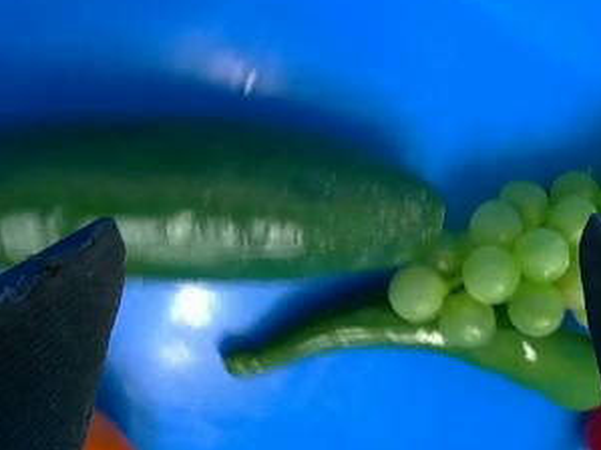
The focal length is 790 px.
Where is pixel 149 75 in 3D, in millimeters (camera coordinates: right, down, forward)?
(-45, -45, 234)

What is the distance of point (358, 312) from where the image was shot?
11.01 inches

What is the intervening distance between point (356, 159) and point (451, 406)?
0.465ft

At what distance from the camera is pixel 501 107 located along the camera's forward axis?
28.0 cm

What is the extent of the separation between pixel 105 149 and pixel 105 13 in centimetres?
4.2

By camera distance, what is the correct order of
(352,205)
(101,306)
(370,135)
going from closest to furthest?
(101,306) < (352,205) < (370,135)

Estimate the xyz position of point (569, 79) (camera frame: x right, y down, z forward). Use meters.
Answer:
(0.101, -0.055, 0.286)

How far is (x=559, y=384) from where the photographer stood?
0.308m

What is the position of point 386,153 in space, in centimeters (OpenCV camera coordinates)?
(3.0, -2.6, 27.1)

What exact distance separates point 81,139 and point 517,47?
0.154m

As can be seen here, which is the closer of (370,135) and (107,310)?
(107,310)

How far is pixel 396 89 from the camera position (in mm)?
264

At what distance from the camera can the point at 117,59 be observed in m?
0.229

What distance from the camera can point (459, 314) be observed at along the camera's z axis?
269 mm

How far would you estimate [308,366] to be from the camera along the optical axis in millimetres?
298

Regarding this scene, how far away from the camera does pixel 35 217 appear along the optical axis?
206 mm

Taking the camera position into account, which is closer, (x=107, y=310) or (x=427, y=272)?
(x=107, y=310)

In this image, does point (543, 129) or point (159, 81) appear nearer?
point (159, 81)

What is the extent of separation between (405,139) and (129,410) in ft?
0.433

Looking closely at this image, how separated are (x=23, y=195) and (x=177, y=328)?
8.4cm

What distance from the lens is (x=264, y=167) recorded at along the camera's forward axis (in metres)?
0.223

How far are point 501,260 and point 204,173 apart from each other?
108 mm

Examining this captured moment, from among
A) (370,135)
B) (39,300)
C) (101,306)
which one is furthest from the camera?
(370,135)
